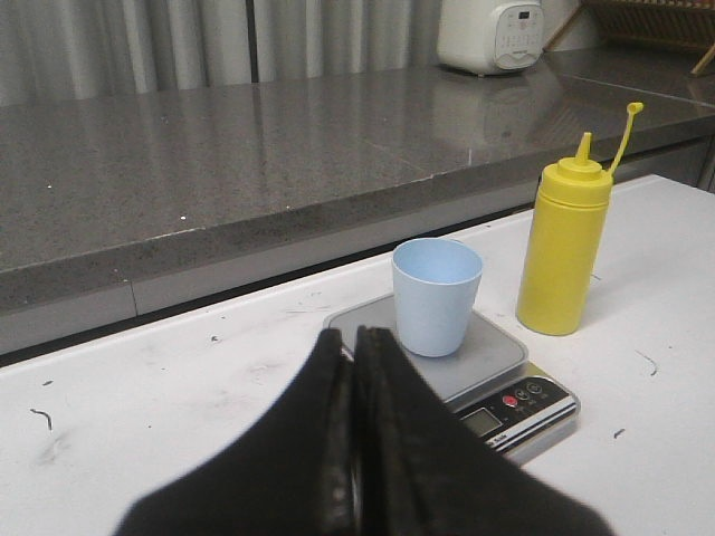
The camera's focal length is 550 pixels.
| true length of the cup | 10.1 centimeters |
